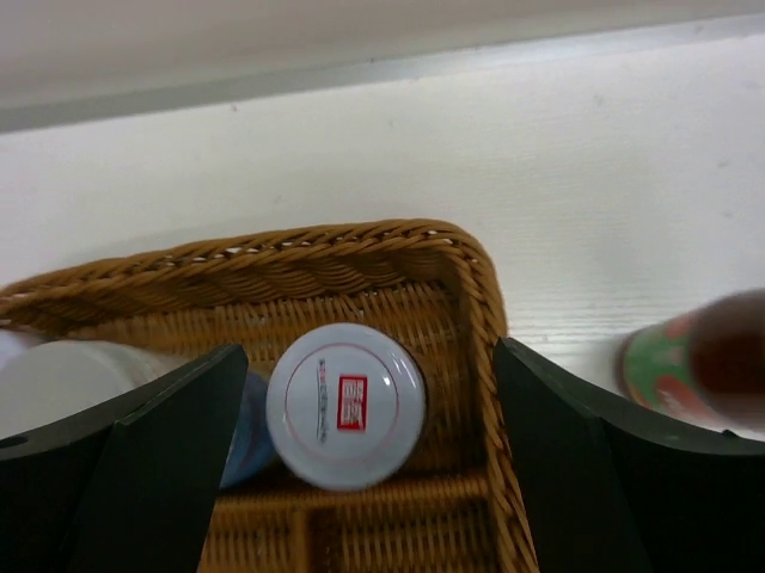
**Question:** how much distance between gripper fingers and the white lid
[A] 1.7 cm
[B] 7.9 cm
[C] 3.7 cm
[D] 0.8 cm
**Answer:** C

